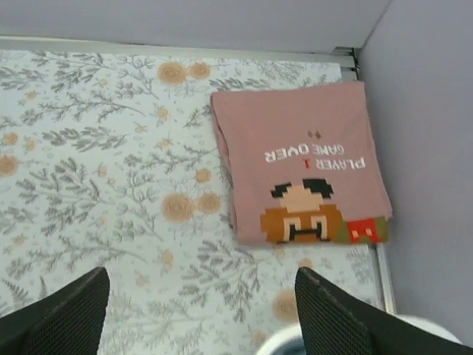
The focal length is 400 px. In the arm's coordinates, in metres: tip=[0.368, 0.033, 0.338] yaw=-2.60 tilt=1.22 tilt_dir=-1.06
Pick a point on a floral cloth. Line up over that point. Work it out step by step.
Floral cloth: pixel (36, 167)
Where the gripper would land: (180, 338)
Error right in the image: about -0.187 m
Error up in the image: about 0.203 m
Image right, in the arm's axes = (cos(yaw), sin(yaw)) = (cos(-2.60), sin(-2.60)) = (-0.857, -0.516)
Image up, in the arm's axes = (-sin(yaw), cos(yaw)) = (0.516, -0.857)
Move = error right * image right + error up * image up = -0.187 * (-0.857, -0.516) + 0.203 * (0.516, -0.857) = (0.265, -0.077) m
New position = tip + move = (0.368, 0.033) + (0.265, -0.077) = (0.633, -0.044) m
Length of the move = sqrt(0.265^2 + (-0.077)^2) = 0.276 m
Lined up already (within 0.02 m)? 0.276 >= 0.02, so no
